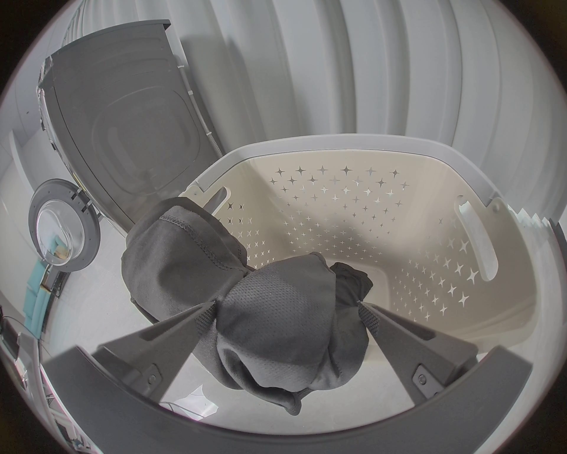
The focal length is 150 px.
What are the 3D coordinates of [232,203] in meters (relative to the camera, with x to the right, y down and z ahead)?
(-0.097, -0.043, 0.281)

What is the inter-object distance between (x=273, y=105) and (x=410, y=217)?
53.8cm

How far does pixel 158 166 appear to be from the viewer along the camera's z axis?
1.042ft

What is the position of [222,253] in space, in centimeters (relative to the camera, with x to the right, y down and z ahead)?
(-5.5, 2.5, 13.0)

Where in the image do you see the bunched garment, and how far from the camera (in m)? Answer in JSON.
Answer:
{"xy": [277, 330], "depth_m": 0.075}

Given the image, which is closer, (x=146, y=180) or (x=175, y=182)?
(x=146, y=180)

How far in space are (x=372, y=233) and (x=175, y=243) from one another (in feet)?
1.150

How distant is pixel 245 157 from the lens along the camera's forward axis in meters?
0.273

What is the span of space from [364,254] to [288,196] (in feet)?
0.835

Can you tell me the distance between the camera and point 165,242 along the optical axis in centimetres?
10.2

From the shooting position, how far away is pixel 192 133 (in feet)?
1.284

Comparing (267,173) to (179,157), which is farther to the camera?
(179,157)

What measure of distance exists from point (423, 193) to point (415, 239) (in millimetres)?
93

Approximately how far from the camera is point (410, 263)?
25.6 centimetres

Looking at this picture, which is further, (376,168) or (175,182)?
(175,182)

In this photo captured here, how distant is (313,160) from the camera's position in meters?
0.247

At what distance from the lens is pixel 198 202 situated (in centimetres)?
21.5

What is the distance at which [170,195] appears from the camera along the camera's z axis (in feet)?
1.202
